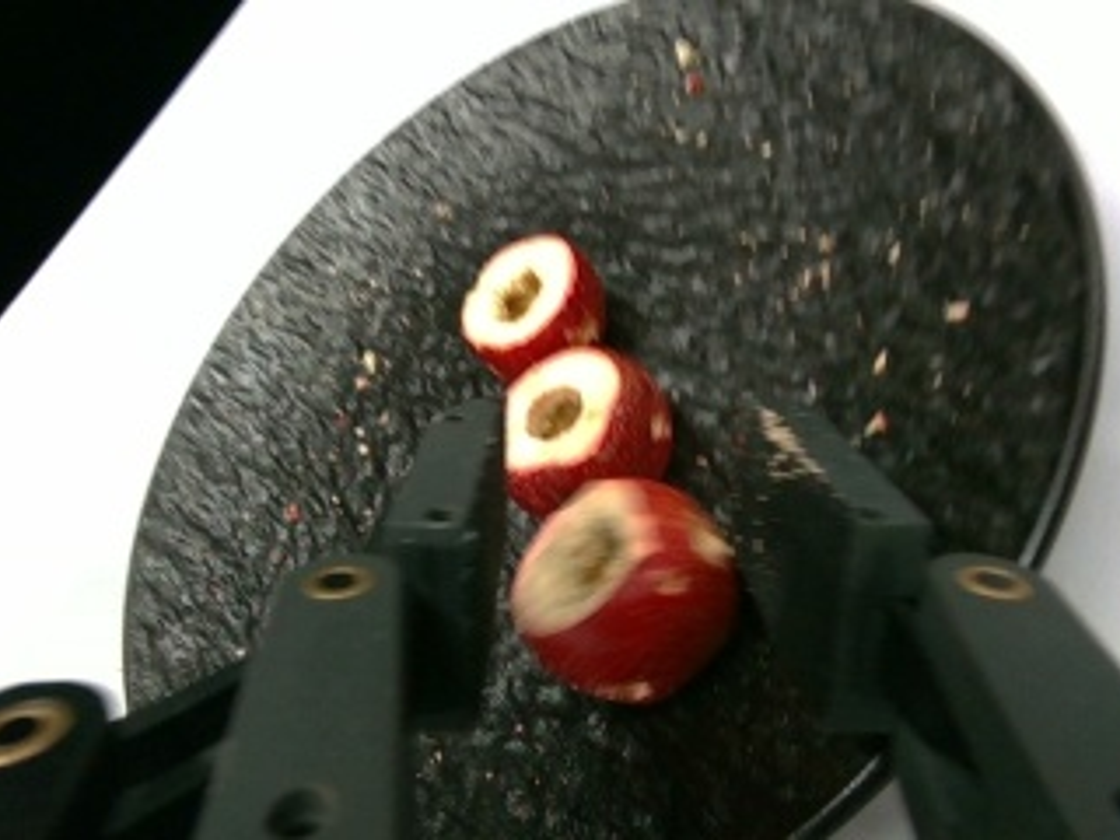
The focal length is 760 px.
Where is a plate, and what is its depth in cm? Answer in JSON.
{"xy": [796, 159], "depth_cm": 14.3}
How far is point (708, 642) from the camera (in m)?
0.100
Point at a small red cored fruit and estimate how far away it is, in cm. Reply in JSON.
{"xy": [624, 596], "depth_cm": 8.6}
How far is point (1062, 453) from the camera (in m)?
0.089
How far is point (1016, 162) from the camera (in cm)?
11.0
